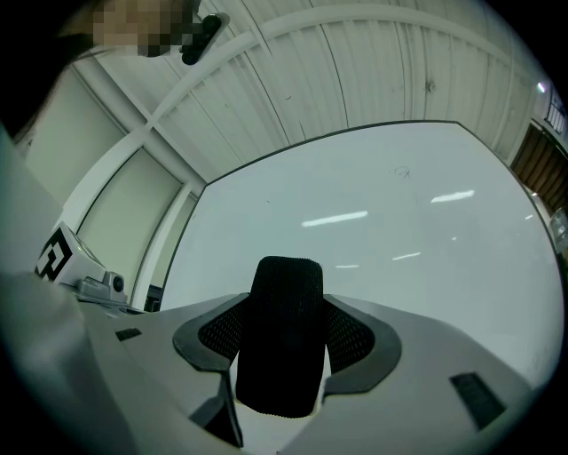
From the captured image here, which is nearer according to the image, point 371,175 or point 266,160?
point 371,175

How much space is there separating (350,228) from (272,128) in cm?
146.0

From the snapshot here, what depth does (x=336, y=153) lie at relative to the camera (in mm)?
326

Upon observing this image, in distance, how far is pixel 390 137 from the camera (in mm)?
280

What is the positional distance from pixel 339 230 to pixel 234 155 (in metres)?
1.656

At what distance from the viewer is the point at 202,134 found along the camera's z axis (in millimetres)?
1187

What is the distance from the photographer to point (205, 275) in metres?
0.292

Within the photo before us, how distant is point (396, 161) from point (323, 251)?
0.271 metres

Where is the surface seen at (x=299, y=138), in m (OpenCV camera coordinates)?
(0.151, -0.958, 1.292)

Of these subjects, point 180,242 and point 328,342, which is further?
point 180,242

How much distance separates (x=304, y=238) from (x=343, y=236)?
0.220ft

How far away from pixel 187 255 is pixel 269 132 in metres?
1.411

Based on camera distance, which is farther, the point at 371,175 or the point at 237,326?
the point at 371,175

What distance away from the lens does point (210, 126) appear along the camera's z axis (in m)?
1.133

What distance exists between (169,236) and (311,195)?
1.901m

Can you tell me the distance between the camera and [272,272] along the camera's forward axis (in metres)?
0.103

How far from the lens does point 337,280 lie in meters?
0.179

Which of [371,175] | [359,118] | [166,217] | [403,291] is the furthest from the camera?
[166,217]

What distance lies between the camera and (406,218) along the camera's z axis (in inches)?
6.93

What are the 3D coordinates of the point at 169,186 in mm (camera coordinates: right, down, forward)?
(-1498, -528, 1384)

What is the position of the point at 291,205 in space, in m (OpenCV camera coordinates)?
(0.013, -0.046, 0.289)

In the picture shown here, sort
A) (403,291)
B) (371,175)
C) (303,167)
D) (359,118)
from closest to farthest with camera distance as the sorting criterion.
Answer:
1. (403,291)
2. (371,175)
3. (303,167)
4. (359,118)

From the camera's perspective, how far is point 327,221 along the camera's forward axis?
234 mm
